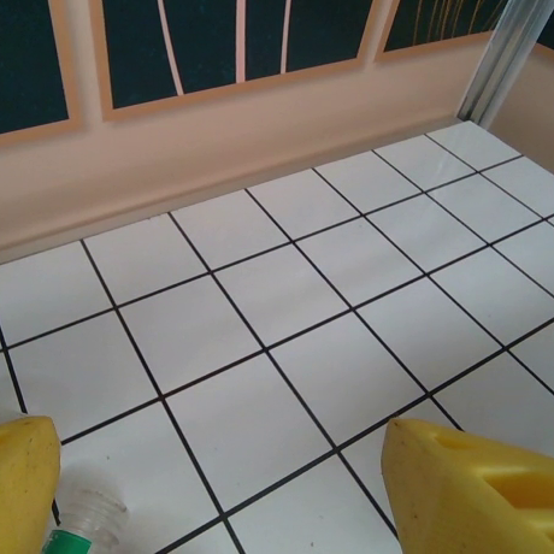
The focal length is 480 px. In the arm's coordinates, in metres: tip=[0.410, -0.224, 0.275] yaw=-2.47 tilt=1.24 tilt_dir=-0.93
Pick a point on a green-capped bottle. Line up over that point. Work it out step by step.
Green-capped bottle: at (77, 522)
Going straight down, the gripper lands: below the picture
Offset right in the picture ≈ -0.066 m
Offset up in the picture ≈ 0.047 m
Picture right, in the arm's axes = (cos(yaw), sin(yaw)) = (cos(-2.47), sin(-2.47)) = (-0.783, -0.622)
Picture up, in the arm's axes = (-sin(yaw), cos(yaw)) = (0.622, -0.783)
Move = offset right · picture right + offset up · picture up = -0.066 · (-0.783, -0.622) + 0.047 · (0.622, -0.783) = (0.081, 0.004) m
New position = tip + move = (0.410, -0.224) + (0.081, 0.004) = (0.491, -0.220) m
Distance to move = √(0.081² + 0.004²) = 0.081 m
Lined up to begin with (within 0.02 m)? 0.081 ≥ 0.02, so no
